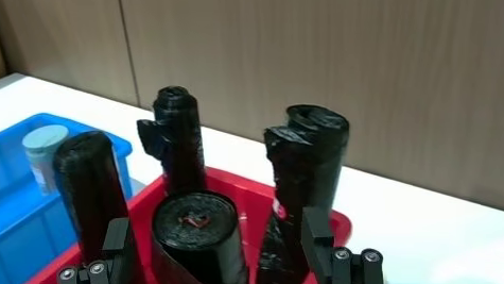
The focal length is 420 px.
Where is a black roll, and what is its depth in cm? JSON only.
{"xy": [198, 257], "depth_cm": 19.5}
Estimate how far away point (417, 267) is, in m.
0.365
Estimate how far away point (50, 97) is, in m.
0.780
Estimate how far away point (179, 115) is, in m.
0.340
